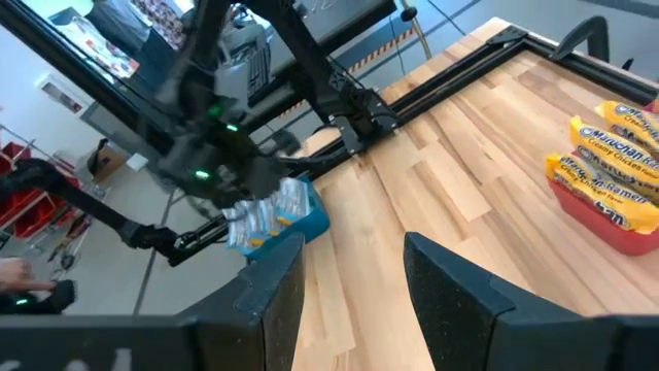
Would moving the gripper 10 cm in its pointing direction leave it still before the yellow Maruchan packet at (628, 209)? yes
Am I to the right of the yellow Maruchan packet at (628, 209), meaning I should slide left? no
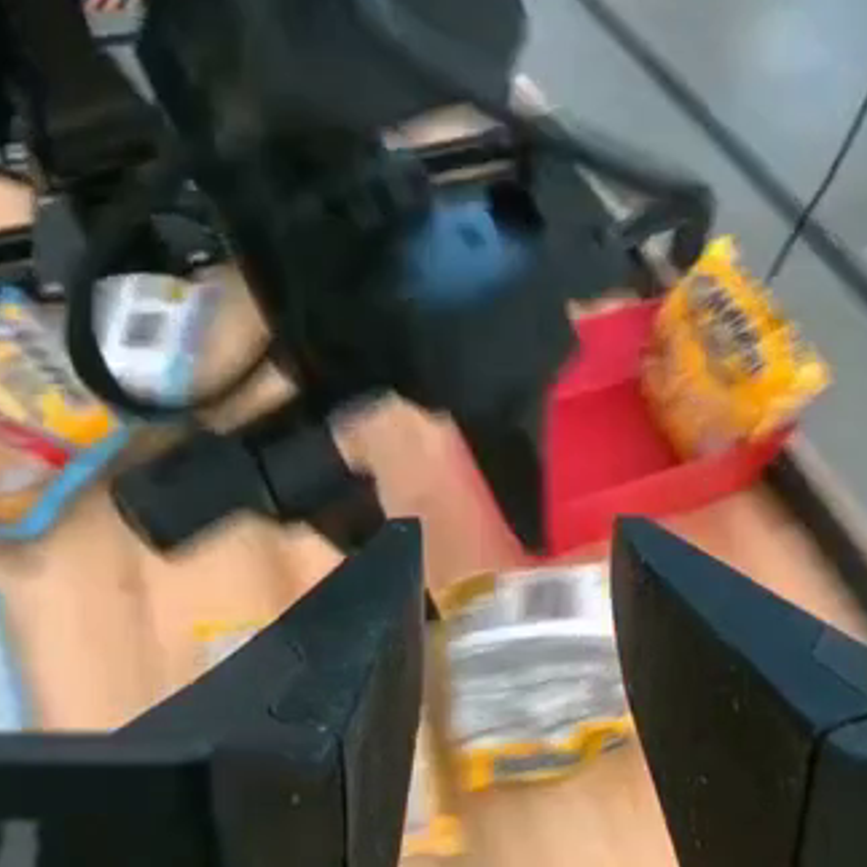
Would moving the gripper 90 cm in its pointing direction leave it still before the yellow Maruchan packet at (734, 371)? no
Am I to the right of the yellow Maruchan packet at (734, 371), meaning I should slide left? no
